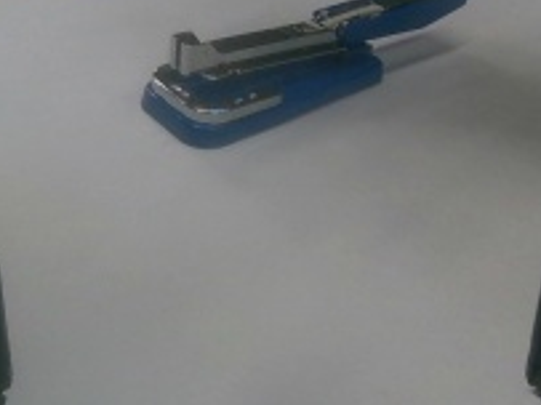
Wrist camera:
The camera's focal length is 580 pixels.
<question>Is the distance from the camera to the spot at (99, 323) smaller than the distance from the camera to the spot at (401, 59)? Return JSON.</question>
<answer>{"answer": true}</answer>
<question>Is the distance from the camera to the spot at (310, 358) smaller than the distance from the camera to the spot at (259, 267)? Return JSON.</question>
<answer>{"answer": true}</answer>
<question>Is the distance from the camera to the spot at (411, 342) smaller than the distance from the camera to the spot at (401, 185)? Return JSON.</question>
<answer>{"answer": true}</answer>
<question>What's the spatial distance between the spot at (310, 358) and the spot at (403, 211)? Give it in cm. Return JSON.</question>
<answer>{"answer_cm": 9.0}</answer>
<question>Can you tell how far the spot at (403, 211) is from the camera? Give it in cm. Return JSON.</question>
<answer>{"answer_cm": 24.9}</answer>
